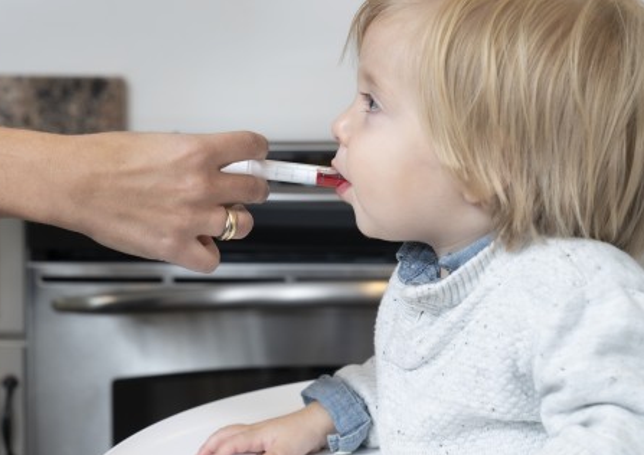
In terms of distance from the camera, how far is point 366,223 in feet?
3.23

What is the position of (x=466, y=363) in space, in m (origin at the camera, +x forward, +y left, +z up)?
(0.89, -0.11, -0.11)

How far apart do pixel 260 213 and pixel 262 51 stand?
713 mm

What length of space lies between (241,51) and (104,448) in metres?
0.91

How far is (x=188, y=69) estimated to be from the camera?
2.35m

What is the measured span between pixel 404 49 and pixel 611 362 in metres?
0.33

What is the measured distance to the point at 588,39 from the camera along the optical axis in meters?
0.89

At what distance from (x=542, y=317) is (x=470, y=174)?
5.6 inches

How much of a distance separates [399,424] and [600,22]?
1.17 feet

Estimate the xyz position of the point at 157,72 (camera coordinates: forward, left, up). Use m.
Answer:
(2.36, 0.33, 0.31)

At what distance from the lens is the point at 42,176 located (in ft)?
3.62

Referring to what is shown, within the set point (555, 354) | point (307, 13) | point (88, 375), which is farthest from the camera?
point (307, 13)

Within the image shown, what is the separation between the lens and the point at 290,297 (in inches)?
68.0

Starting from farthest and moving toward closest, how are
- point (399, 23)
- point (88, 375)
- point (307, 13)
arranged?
point (307, 13)
point (88, 375)
point (399, 23)

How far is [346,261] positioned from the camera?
1783mm

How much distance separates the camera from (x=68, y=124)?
7.66ft

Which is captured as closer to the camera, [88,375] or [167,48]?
[88,375]

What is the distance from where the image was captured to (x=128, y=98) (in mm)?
2357

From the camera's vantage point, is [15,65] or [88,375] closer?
[88,375]

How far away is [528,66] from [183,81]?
1540 millimetres

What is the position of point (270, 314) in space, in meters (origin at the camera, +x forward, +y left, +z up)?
(1.78, 0.08, -0.13)

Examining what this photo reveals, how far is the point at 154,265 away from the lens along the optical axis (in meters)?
1.78

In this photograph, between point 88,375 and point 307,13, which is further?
point 307,13
